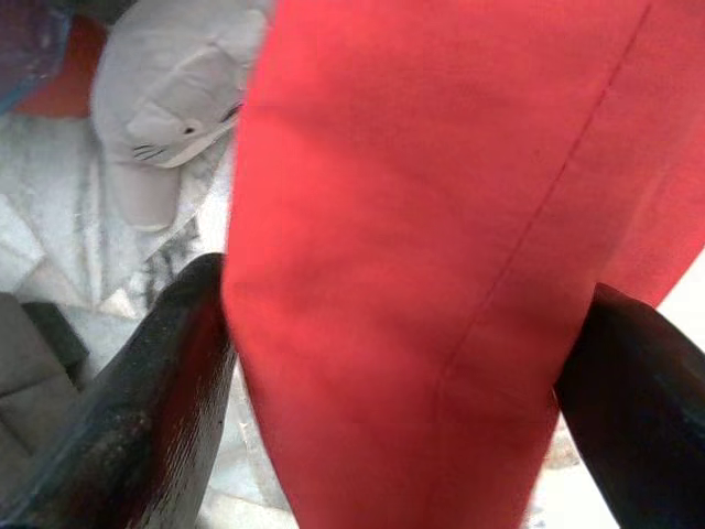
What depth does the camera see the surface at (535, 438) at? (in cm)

Roughly 8.0 cm

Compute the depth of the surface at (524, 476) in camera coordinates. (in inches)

Roughly 3.2 in

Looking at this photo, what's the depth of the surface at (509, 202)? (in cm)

Roughly 6.8 cm

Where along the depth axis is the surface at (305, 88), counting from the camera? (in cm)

Roughly 7.1 cm

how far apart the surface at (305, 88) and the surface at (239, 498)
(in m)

Roughly 0.848 m

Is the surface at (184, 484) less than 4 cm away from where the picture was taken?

No

